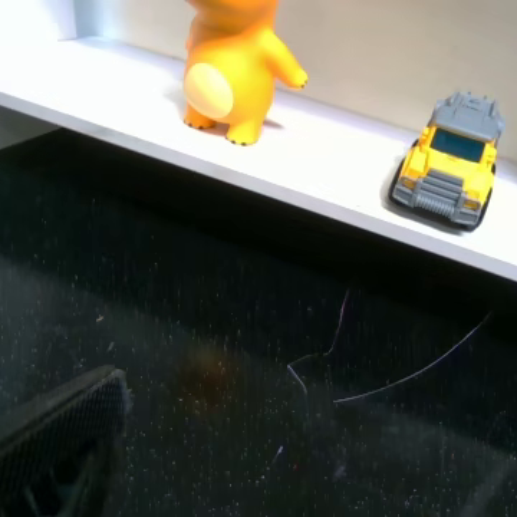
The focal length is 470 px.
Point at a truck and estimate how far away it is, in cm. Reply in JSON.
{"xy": [450, 162], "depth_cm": 29.2}
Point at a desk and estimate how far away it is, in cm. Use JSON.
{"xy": [161, 331], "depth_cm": 30.8}
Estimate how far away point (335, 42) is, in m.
0.43
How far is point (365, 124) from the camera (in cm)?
44.0
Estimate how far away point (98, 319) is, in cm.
30.5
